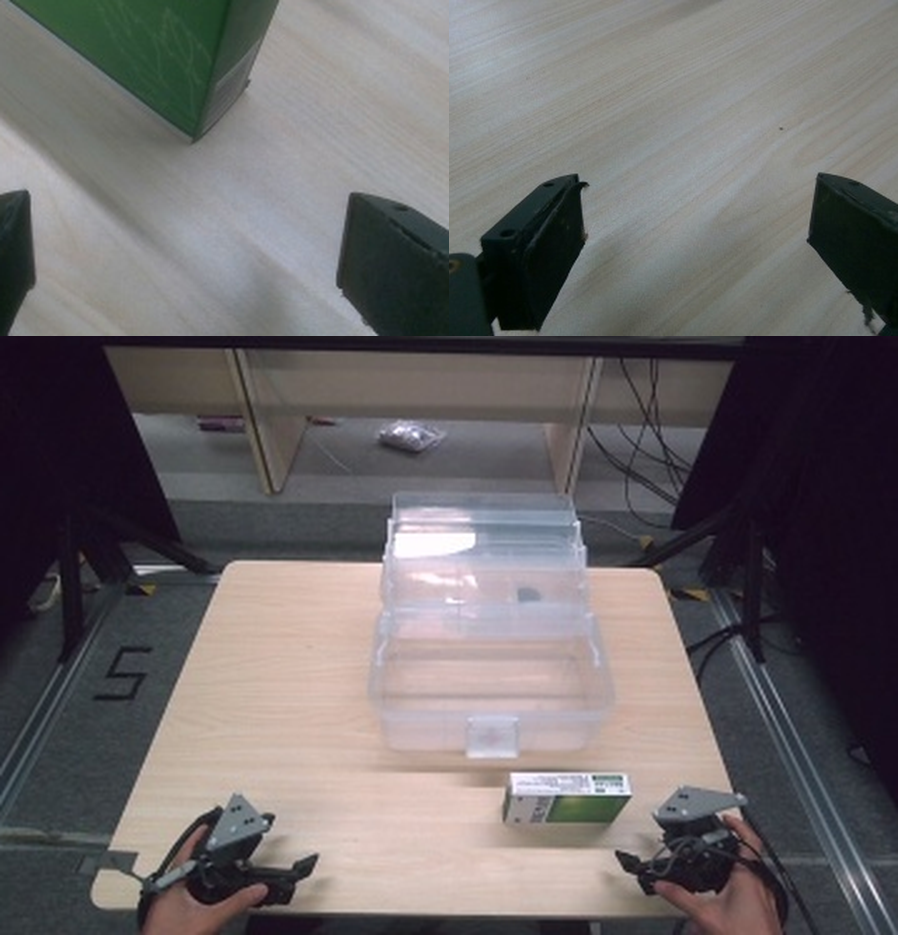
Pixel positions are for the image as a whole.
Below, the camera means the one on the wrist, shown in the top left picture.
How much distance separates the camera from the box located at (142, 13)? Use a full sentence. The box located at (142, 13) lies at roughly 10.6 centimeters from the camera.
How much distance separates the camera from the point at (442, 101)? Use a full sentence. The point at (442, 101) lies at roughly 16.6 centimeters from the camera.
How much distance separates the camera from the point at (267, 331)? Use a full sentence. The point at (267, 331) lies at roughly 13.0 centimeters from the camera.
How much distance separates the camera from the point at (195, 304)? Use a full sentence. The point at (195, 304) lies at roughly 12.8 centimeters from the camera.
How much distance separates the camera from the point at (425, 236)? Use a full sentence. The point at (425, 236) lies at roughly 8.3 centimeters from the camera.
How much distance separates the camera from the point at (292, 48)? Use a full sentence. The point at (292, 48) lies at roughly 16.3 centimeters from the camera.
